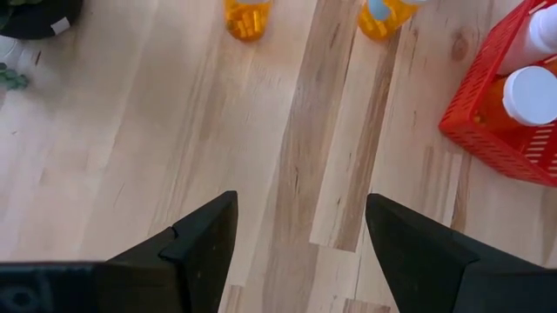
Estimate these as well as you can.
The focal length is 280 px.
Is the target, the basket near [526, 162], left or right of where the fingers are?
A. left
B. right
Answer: B
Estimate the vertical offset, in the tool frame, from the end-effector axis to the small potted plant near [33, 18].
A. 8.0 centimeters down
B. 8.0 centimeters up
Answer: B
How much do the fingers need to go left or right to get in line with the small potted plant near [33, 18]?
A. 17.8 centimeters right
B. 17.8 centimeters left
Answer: B
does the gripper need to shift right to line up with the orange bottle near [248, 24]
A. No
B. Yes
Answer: A
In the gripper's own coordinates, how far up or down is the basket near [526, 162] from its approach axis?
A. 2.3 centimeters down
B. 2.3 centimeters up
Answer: A
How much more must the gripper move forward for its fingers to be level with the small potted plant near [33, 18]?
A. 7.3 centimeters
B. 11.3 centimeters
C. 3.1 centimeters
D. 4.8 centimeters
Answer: B
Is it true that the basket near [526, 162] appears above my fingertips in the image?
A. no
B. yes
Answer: B
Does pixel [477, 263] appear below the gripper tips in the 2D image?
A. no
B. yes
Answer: B
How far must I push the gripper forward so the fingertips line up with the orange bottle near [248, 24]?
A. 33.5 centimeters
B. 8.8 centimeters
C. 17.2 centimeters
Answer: C
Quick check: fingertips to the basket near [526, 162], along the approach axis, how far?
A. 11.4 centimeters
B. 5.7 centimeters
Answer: A
